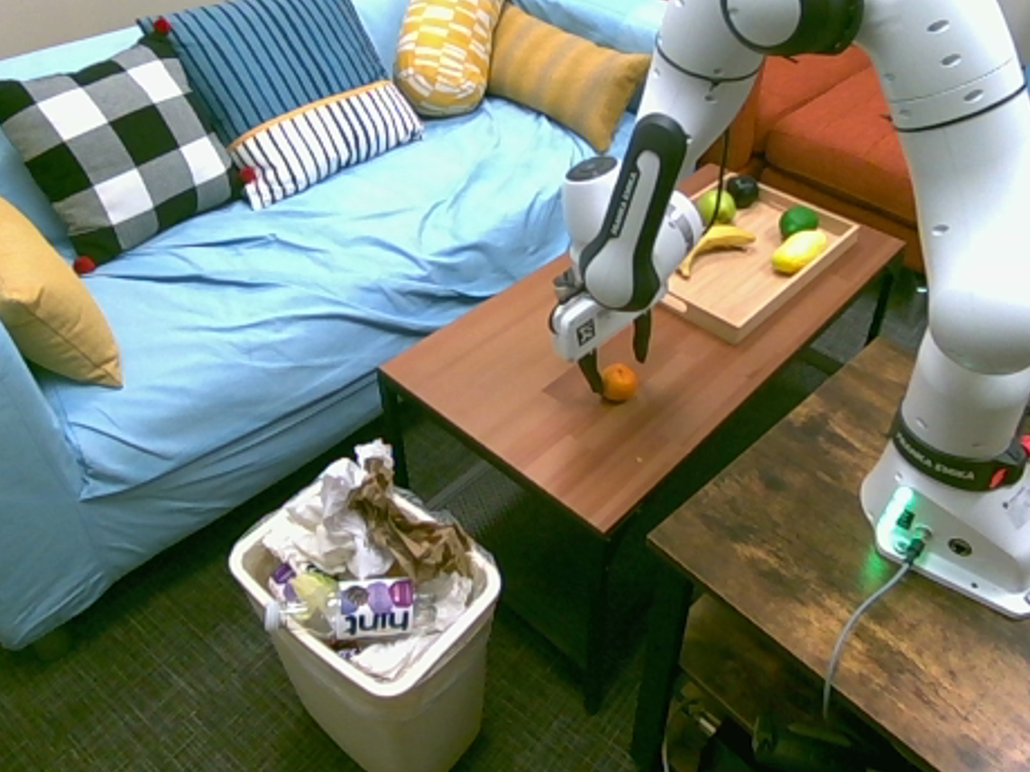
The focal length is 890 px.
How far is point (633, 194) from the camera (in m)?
0.96
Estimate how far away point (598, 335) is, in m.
1.20
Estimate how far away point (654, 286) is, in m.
1.01
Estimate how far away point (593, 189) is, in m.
1.08
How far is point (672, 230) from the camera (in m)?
1.05
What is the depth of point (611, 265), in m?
1.01
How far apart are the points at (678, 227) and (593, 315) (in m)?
0.20
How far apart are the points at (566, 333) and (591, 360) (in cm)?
8.3
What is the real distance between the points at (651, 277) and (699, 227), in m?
0.13
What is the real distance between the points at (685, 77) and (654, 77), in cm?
4.4
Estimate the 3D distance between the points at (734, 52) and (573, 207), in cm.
30.7
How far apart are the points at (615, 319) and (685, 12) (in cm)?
47.3
